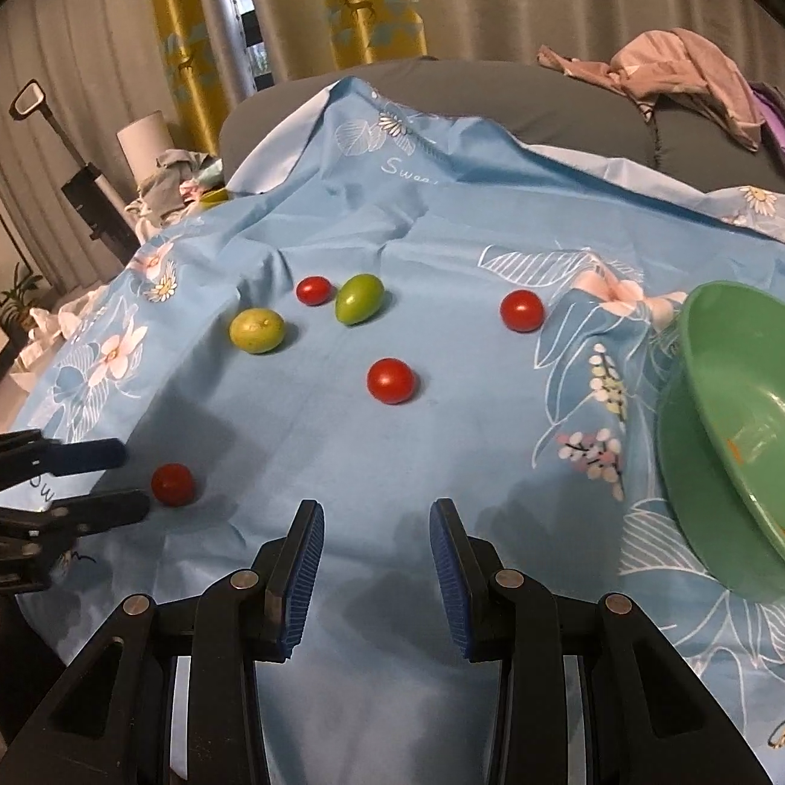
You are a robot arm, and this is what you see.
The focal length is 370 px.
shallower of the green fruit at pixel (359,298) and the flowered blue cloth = The flowered blue cloth.
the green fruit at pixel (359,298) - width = 0.045 m.
